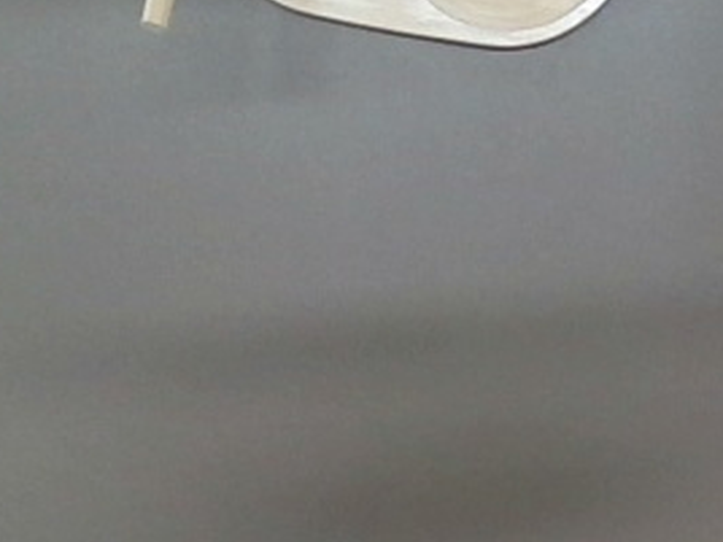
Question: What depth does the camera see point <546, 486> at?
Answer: It's 57.7 cm away.

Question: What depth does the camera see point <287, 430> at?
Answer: It's 58.5 cm away.

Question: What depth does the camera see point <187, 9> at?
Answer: It's 55.4 cm away.

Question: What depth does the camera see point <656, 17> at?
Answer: It's 53.2 cm away.

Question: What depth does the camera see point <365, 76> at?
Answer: It's 55.0 cm away.

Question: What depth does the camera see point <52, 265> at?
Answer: It's 58.2 cm away.

